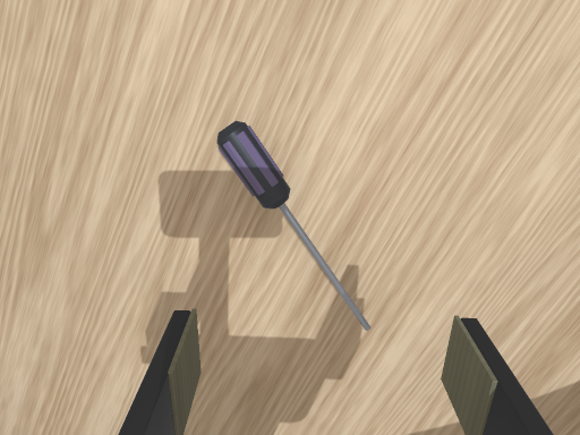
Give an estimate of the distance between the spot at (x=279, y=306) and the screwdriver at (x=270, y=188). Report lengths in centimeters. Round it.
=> Roughly 7 centimeters
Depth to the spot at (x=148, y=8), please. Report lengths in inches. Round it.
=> Roughly 7 inches
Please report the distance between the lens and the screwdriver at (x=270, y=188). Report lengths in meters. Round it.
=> Roughly 0.18 meters
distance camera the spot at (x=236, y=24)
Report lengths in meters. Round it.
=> Roughly 0.18 meters
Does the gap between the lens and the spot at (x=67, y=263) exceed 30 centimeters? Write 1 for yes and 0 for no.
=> 0
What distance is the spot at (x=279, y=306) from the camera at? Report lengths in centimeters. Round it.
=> Roughly 23 centimeters
